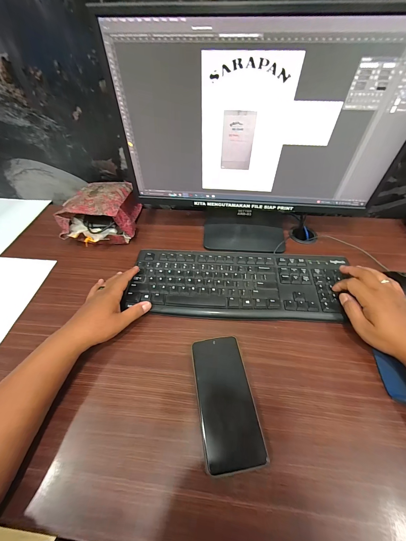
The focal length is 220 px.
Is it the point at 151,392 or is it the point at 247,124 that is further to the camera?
the point at 247,124

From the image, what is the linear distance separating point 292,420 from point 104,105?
65.6 centimetres

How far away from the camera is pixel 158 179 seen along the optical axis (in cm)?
46.1

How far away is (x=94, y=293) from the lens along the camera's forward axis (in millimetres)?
404

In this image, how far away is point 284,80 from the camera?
325mm

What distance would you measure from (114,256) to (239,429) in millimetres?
423

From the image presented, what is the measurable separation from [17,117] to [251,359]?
707 mm

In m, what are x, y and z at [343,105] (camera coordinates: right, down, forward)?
(0.216, -0.255, 0.338)

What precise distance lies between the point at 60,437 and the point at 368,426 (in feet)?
1.352

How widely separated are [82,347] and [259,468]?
279 mm

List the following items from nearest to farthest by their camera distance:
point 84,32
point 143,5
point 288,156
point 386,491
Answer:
1. point 386,491
2. point 143,5
3. point 84,32
4. point 288,156

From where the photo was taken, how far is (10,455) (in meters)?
0.251

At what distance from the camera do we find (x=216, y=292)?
41.2 cm

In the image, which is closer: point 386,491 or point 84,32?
point 386,491

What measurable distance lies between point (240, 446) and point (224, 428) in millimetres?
27

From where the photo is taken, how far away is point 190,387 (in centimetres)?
32.9

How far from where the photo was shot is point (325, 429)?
29.2 centimetres

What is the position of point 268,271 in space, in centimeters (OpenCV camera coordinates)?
(13.0, 0.1, 43.7)

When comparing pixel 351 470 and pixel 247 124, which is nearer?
pixel 351 470

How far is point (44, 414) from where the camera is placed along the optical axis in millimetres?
295

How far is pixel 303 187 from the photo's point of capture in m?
0.704

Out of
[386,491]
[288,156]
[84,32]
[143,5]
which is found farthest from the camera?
[288,156]

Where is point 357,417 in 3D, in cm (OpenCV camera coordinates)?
(21.1, 20.1, 30.0)
